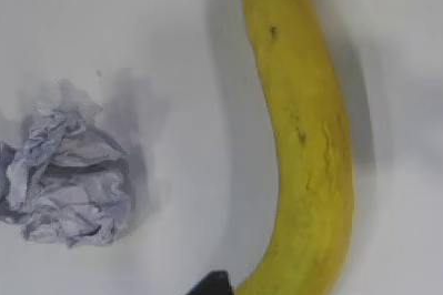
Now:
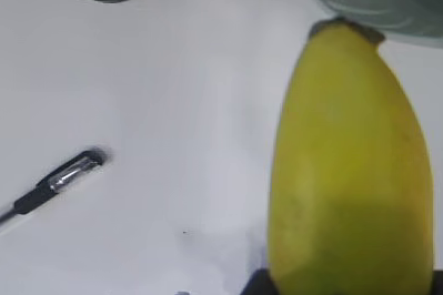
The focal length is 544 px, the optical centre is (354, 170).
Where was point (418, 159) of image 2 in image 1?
moved
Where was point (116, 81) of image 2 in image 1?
out of view
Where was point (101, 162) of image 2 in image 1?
out of view
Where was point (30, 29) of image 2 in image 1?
out of view
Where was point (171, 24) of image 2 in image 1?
out of view
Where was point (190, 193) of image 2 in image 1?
out of view
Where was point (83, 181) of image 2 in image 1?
out of view
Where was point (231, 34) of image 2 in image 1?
out of view
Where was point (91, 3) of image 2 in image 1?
out of view
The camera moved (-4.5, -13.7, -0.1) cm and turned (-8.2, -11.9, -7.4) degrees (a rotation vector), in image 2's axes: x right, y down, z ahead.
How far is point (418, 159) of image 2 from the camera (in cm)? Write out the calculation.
In image 1: it moved, so can't triangulate
Depth by eye ~ 9.6 cm
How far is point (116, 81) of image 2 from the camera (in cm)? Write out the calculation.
In image 1: out of view, so can't triangulate
Depth by eye ~ 31.3 cm
